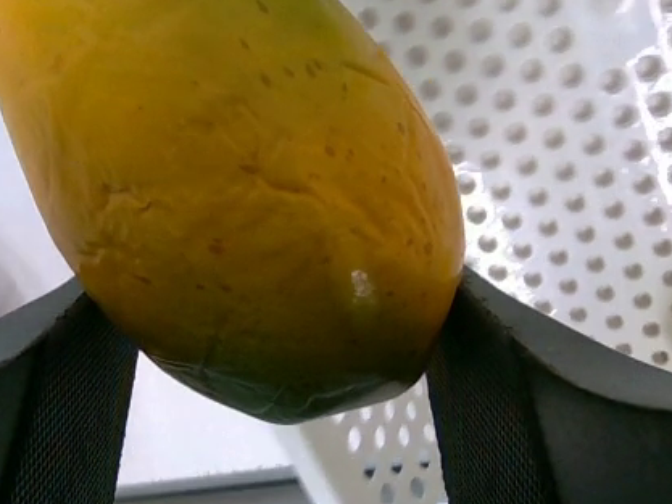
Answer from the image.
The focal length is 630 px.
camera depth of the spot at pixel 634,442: 74 mm.
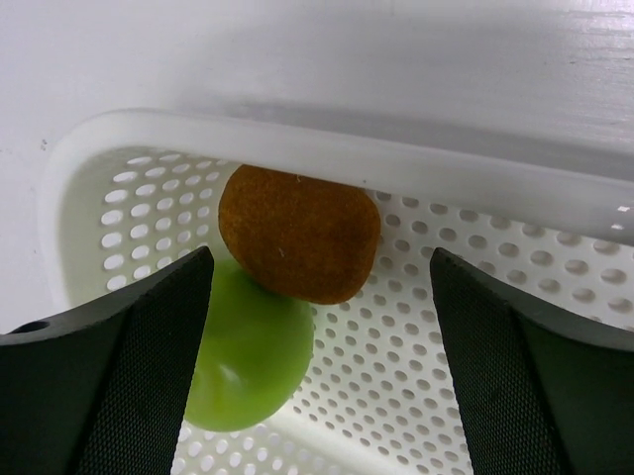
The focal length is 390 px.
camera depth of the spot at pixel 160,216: 179 mm.
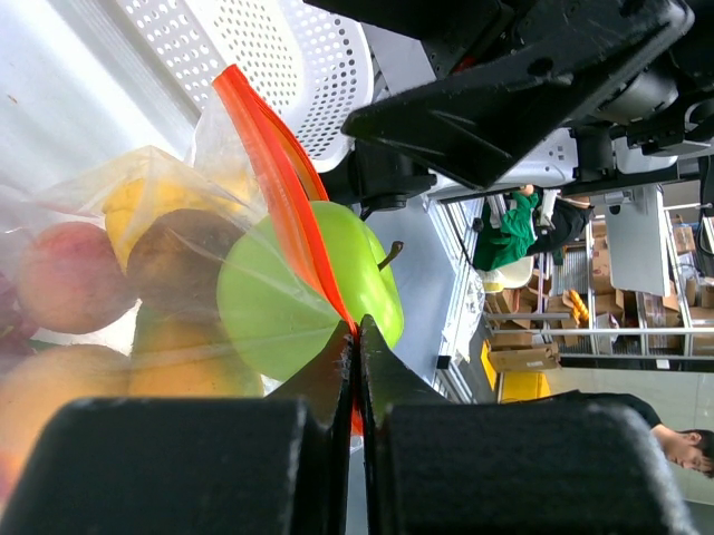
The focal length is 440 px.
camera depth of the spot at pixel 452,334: 944 mm.
